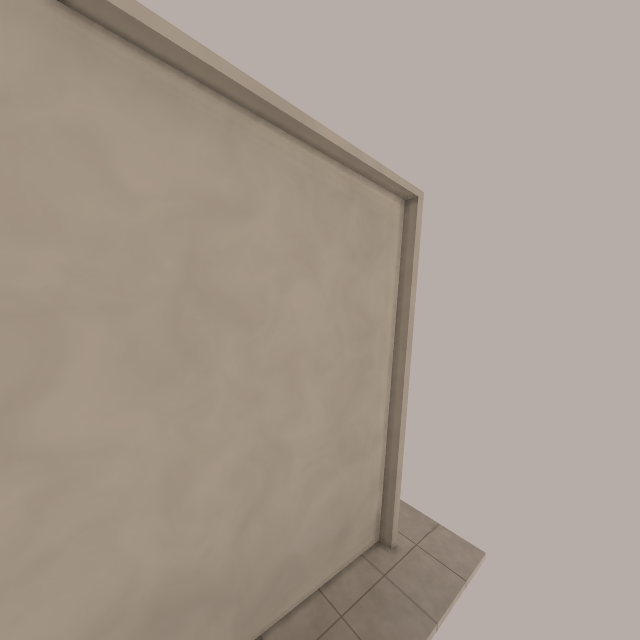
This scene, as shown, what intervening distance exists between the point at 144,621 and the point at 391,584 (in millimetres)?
1589

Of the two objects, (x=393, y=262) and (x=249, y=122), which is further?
(x=393, y=262)

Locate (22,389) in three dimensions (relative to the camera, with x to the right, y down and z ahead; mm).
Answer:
(-980, 229, 918)

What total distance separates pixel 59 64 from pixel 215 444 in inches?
61.45

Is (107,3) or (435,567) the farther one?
(435,567)

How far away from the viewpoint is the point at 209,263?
4.223 feet

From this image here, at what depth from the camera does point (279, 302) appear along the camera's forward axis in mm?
1551

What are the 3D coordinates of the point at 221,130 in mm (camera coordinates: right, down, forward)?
(-453, -872, 1283)

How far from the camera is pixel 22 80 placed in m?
0.87

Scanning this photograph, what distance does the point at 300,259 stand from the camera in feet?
5.34

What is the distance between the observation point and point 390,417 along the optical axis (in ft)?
7.59

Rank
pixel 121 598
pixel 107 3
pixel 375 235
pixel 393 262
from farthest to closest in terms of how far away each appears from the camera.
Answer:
1. pixel 393 262
2. pixel 375 235
3. pixel 121 598
4. pixel 107 3

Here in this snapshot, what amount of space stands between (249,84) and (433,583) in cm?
324.0

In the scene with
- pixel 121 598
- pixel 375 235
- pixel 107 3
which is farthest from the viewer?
pixel 375 235

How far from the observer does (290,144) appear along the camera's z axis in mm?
1530

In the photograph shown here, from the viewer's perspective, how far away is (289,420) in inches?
65.02

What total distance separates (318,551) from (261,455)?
3.091ft

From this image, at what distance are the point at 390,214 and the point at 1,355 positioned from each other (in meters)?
2.22

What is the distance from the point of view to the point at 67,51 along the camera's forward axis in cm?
93.5

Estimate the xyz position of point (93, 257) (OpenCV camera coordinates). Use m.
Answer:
(-0.824, -0.227, 1.015)

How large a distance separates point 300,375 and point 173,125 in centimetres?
134.9

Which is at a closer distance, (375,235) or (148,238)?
(148,238)

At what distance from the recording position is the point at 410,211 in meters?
2.24
